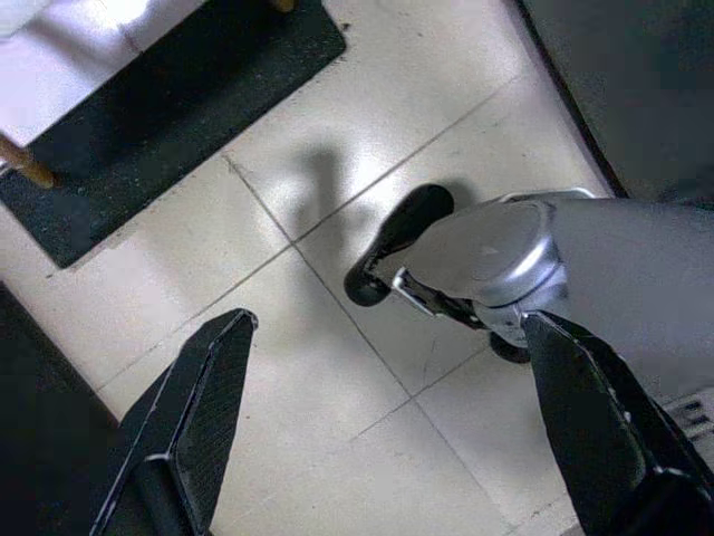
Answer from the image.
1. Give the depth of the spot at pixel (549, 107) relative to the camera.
Around 616 millimetres.
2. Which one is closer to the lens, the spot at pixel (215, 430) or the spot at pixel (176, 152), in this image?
The spot at pixel (215, 430).
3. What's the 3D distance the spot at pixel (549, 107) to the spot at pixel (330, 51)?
Around 304 millimetres.
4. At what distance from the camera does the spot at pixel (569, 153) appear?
Around 627 millimetres.
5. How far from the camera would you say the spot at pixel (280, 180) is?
Around 613 millimetres.
